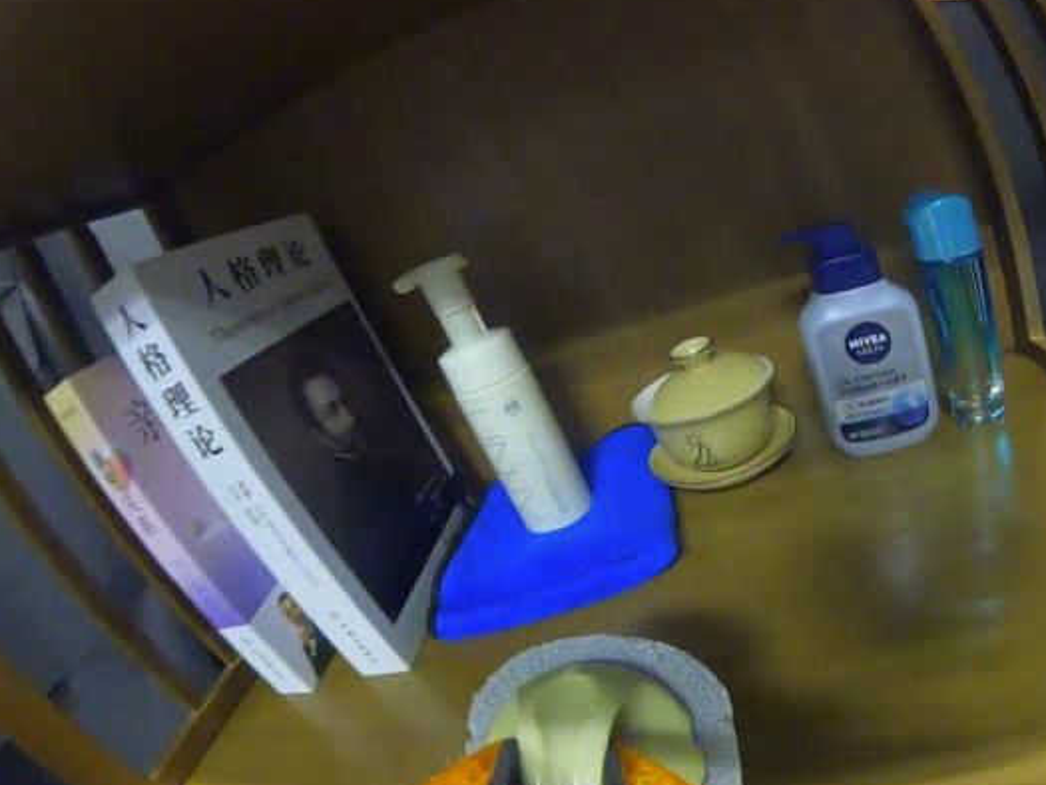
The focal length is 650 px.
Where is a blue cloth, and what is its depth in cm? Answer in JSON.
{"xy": [526, 576], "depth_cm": 32.7}
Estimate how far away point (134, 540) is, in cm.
32.2
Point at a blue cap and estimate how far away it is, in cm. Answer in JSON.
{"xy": [933, 212], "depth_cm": 24.4}
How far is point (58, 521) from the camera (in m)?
0.281
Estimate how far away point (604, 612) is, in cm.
30.8
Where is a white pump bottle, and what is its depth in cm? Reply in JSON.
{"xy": [491, 381], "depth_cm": 33.0}
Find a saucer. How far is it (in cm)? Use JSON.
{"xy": [678, 477], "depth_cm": 35.6}
